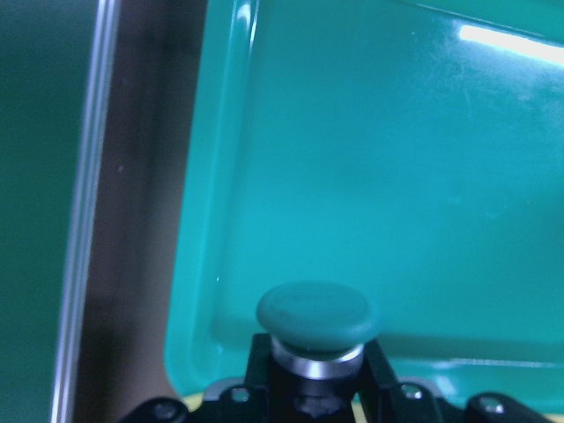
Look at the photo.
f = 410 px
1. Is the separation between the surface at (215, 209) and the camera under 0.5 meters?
yes
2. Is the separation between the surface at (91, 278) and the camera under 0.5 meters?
yes
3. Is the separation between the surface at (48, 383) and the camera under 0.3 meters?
yes
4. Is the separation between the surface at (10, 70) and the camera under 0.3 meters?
yes
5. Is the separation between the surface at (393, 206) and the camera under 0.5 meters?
yes
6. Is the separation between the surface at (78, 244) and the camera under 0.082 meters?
no
